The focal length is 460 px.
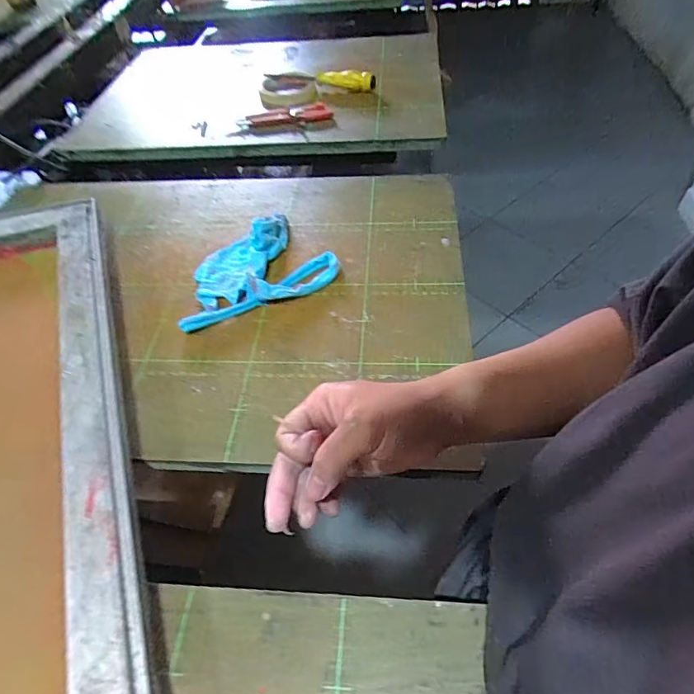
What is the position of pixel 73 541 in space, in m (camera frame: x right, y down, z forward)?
(-0.175, 0.124, 0.297)

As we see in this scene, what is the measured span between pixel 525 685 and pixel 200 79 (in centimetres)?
107.1

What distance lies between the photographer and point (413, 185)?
57.2 cm

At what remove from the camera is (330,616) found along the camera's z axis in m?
0.290

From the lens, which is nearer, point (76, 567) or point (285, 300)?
point (76, 567)

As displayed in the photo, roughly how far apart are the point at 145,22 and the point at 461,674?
1543 millimetres

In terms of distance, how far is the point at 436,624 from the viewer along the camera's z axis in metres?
0.284

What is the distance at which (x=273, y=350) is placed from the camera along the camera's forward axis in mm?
429

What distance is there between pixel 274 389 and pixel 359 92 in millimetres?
569

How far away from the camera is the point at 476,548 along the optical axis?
30.3 centimetres

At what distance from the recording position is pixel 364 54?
877 mm

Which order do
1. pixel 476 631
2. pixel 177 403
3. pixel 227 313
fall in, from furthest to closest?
pixel 227 313, pixel 177 403, pixel 476 631

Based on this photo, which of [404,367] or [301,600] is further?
[404,367]

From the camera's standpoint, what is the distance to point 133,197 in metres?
0.608

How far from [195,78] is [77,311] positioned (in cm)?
73.7

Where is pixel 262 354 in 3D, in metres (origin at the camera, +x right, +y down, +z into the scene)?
(-0.079, 0.007, 0.428)

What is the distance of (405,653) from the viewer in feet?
0.906

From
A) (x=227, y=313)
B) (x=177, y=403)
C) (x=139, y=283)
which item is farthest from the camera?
(x=139, y=283)

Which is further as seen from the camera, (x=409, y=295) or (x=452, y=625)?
(x=409, y=295)

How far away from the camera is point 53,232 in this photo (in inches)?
19.74

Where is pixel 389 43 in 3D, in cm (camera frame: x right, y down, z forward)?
(7.8, -55.4, 83.1)

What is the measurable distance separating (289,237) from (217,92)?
1.921ft
